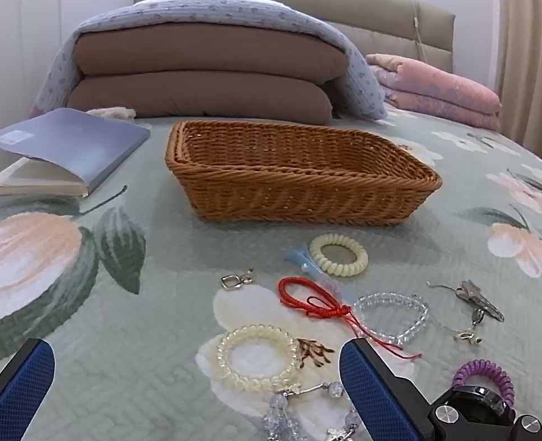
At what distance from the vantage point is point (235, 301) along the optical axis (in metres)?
0.242

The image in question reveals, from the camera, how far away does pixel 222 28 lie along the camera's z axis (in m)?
0.678

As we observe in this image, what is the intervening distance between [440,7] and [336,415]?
247.5cm

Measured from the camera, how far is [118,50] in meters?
0.632

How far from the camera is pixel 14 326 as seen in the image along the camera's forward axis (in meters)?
0.181

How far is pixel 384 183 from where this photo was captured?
12.32 inches

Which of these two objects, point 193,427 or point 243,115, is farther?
point 243,115

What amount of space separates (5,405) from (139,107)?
2.399 ft

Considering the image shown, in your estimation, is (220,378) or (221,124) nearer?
(220,378)

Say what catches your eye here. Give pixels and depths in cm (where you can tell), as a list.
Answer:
- clear bead bracelet (396,316)
- red cord (312,300)
- small ring clasp (235,279)
- crystal bracelet (307,423)
- cream coil (337,253): 30.9 cm
- pearl bracelet (256,355)

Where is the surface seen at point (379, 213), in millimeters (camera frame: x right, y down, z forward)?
(117, -8, 356)

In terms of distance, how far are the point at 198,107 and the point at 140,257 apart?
53.4 cm

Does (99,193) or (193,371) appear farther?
(99,193)

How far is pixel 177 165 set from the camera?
11.06 inches

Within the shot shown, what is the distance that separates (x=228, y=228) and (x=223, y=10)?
1.903 ft

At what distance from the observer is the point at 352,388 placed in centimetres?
10.2

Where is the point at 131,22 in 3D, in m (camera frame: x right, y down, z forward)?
(-0.280, -0.440, 0.617)

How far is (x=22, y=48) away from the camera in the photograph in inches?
48.05
